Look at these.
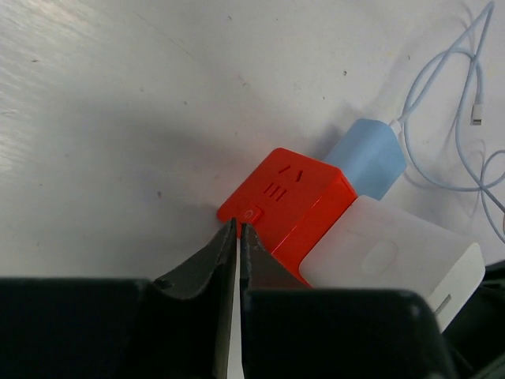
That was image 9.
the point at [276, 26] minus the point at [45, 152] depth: 3cm
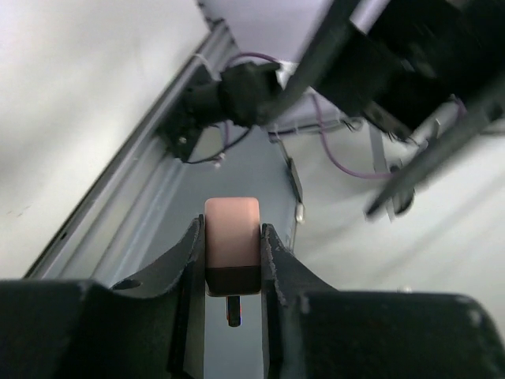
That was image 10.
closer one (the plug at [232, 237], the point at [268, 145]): the plug at [232, 237]
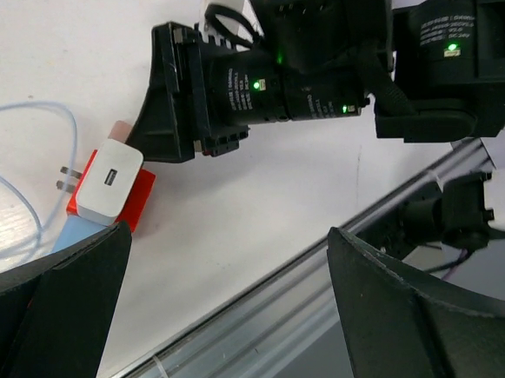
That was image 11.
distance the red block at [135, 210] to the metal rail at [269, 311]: 20cm
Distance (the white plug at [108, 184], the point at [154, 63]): 9cm
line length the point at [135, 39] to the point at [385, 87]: 32cm
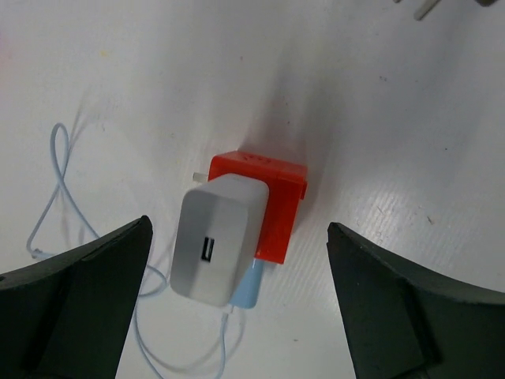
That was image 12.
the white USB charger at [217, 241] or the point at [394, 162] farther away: the point at [394, 162]
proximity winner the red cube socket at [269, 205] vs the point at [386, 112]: the red cube socket at [269, 205]
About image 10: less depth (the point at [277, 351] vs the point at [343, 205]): the point at [277, 351]
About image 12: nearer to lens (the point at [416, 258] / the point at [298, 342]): the point at [416, 258]
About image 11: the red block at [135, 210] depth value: 30cm
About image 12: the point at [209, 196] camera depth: 14cm
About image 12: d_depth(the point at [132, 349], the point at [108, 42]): 6cm
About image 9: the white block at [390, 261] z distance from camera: 12cm
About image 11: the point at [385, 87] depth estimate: 19cm
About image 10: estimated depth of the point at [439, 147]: 15cm
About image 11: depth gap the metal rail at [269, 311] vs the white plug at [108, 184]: 16cm
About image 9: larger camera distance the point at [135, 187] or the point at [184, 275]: the point at [135, 187]
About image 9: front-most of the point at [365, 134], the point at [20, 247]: the point at [20, 247]
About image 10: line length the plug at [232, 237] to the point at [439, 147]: 11cm
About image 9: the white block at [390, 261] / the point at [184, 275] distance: 8cm
